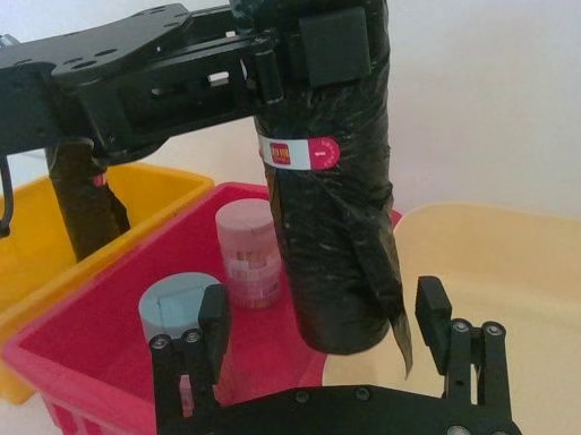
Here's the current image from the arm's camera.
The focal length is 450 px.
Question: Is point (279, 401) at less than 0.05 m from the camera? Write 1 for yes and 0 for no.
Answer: 0

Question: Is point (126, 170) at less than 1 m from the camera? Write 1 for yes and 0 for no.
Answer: 1

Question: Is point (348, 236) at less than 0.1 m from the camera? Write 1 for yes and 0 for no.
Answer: 0

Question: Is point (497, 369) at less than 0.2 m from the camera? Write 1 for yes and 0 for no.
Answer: 1

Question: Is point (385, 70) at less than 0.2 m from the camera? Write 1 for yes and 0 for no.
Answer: 1

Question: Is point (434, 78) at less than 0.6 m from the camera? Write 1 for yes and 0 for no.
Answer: 1

